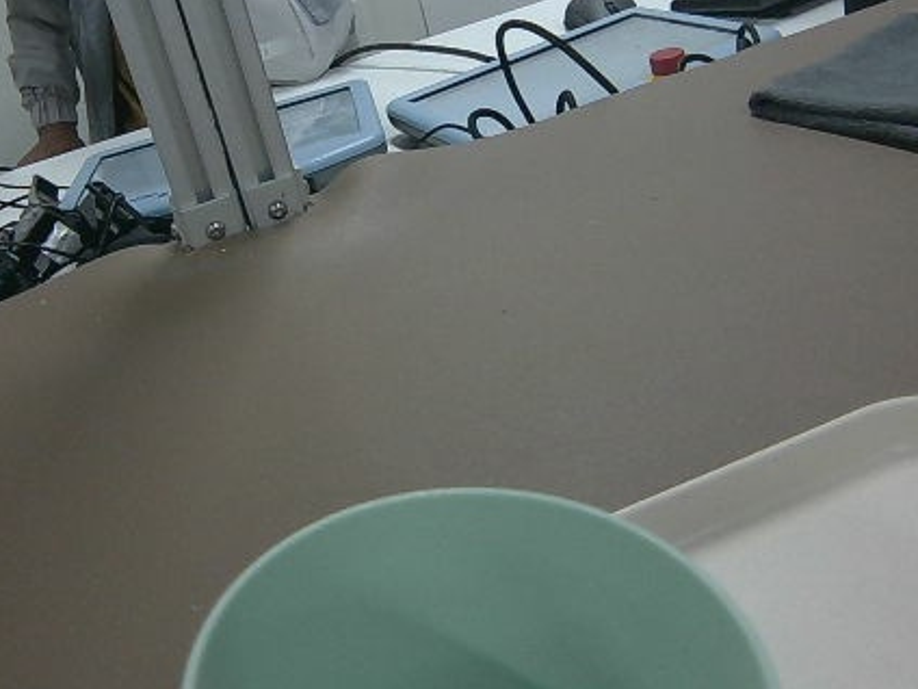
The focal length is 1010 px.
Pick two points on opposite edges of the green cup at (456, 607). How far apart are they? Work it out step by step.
Actual size ~ 8.3 cm
Endpoints: (215, 607), (730, 607)
Apparent size = 730 - 215 = 515 px
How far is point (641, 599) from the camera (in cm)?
17.3
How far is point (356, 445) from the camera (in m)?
0.335
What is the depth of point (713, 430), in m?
0.300
